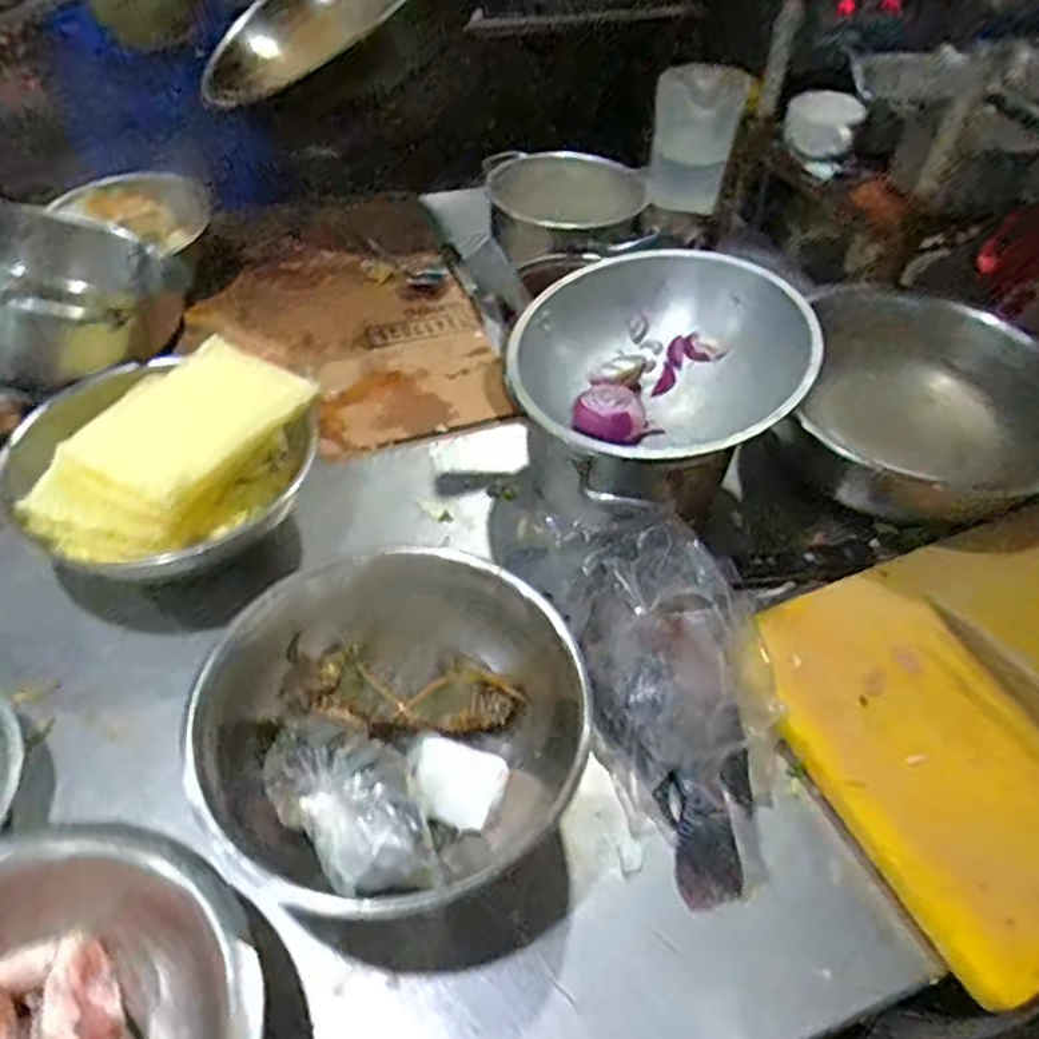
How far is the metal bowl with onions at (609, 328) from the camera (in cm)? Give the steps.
Edge pixels: (505, 351), (824, 351)
Physical size ≈ 29.3 cm
Size in pixels = 824 - 505 = 319 px
Focal length ≈ 760 px
Distance = focal length × physical size / size in pixels = 760 × 29.3 / 319 = 69.8 cm
